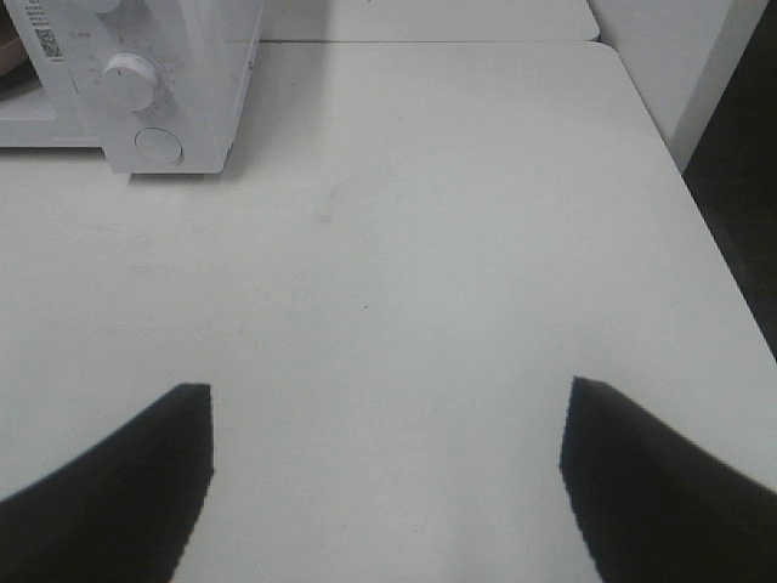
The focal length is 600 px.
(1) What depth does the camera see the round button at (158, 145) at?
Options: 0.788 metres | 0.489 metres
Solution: 0.489 metres
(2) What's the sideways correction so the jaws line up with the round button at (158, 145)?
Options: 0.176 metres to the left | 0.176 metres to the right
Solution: 0.176 metres to the left
